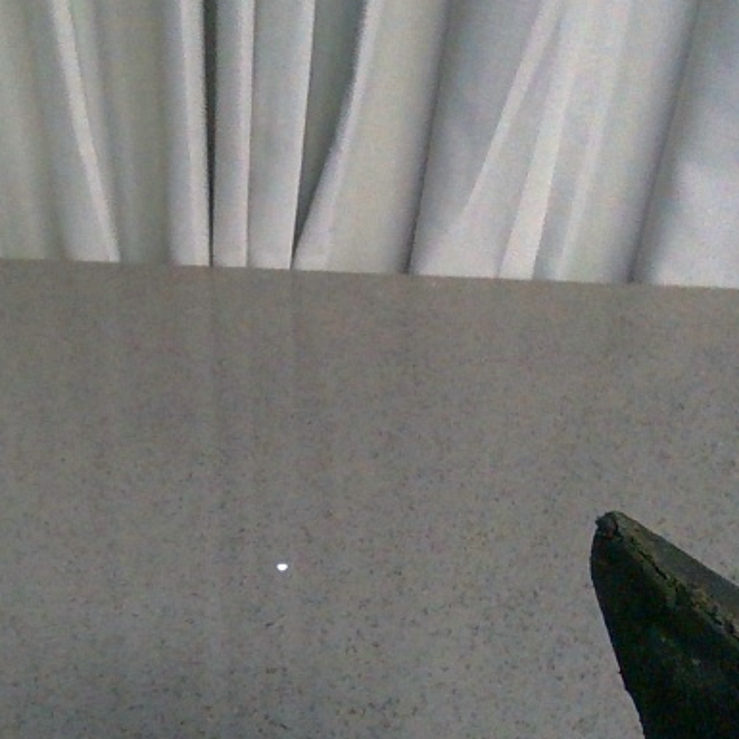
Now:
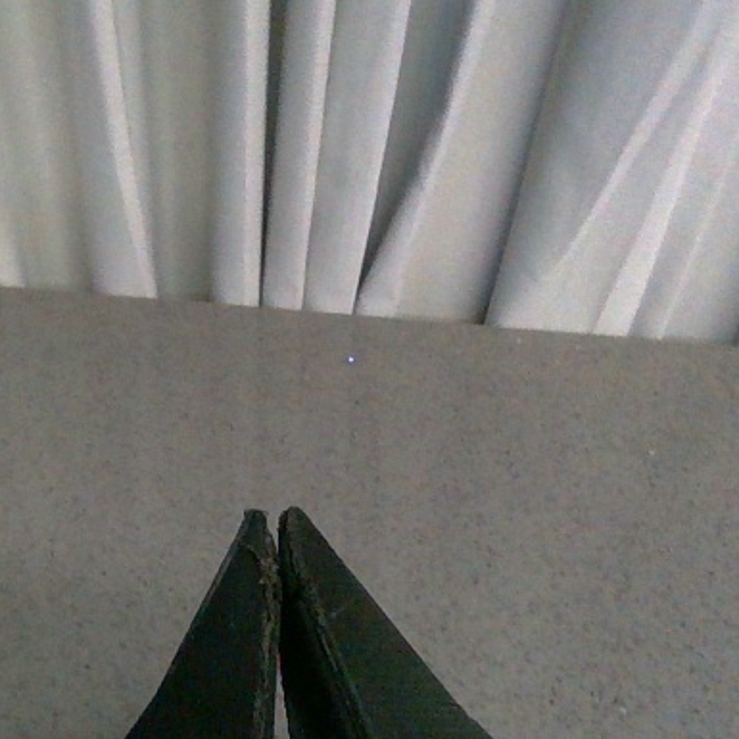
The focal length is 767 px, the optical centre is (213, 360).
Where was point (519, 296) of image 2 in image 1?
[432, 246]
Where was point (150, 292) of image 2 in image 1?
[114, 257]
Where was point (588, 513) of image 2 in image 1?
[476, 408]
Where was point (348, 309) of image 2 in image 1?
[286, 265]
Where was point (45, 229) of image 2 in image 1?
[20, 205]
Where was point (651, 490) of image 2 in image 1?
[532, 390]
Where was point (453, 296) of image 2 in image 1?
[379, 252]
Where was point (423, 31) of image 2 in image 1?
[330, 15]
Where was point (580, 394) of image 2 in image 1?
[482, 323]
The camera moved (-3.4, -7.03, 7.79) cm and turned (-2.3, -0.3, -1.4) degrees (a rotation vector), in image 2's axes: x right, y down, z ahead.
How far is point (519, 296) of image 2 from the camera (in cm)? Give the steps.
Match in image 1: (432, 246)
Lens distortion: small
With the camera's turn undone = (432, 246) rotated by (2.3, 0.3, 1.4) degrees = (441, 220)
Shift in x = 441 - 519 = -78 px
Pixels from centre = 441 - 213 = 228 px
Depth = (focal length × move right - pixels from centre × move ahead) / shift = (767 × (-3.4) - 228 × 7.79) / (-78) = (-2607.8 - 1776.12) / (-78) = -4383.92 / (-78) = 56.2 cm
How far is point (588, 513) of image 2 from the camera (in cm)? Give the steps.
Match in image 1: (476, 408)
Lens distortion: small
With the camera's turn undone = (476, 408) rotated by (2.3, 0.3, 1.4) degrees = (479, 384)
Shift in y = 384 - 513 = -129 px
Pixels from centre = 384 - 360 = 24 px
Depth = (focal length × move down - pixels from centre × move ahead) / shift = (767 × (-7.03) - 24 × 7.79) / (-129) = (-5392.01 - 186.96) / (-129) = -5578.97 / (-129) = 43.2 cm
